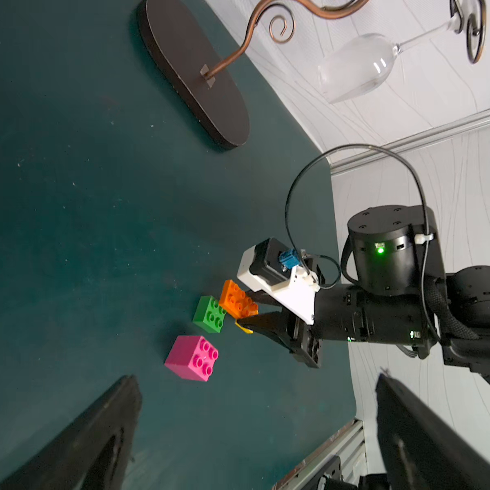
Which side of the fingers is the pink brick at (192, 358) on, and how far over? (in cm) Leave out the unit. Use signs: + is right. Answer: -6.7
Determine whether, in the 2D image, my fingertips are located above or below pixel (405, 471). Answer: above
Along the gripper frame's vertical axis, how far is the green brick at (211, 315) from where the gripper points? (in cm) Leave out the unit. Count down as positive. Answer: 13.3
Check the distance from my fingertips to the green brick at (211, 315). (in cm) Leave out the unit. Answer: 23.5
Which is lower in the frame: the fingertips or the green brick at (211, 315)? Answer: the fingertips
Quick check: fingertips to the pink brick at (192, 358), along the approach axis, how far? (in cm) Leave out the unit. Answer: 12.8
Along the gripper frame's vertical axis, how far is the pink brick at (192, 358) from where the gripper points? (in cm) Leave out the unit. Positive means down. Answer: 13.3
